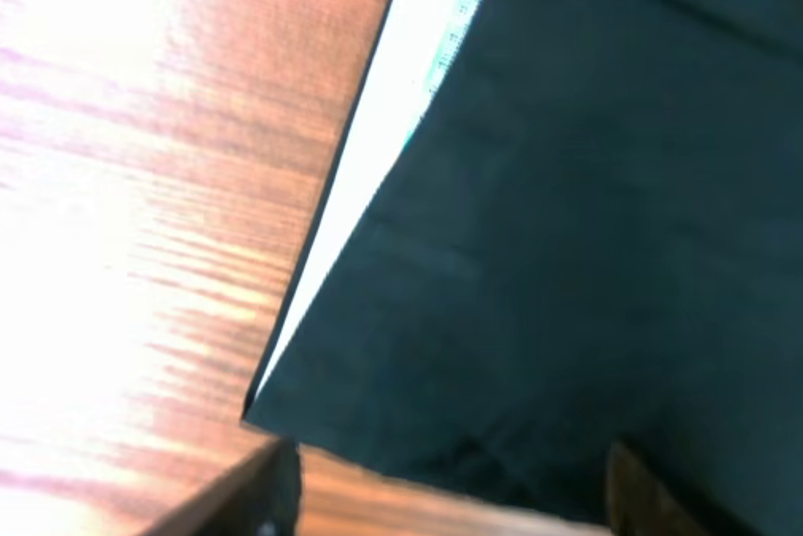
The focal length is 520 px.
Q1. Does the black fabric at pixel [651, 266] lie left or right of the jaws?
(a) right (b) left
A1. (a)

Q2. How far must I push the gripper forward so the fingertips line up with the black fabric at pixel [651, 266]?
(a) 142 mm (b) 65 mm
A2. (a)

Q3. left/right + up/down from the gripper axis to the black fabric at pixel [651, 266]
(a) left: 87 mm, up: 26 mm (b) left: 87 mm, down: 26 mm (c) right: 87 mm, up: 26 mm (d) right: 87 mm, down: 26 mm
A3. (d)

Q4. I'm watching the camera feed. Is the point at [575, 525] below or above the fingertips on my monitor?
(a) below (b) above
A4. (a)

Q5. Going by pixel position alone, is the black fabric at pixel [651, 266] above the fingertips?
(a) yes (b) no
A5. (a)

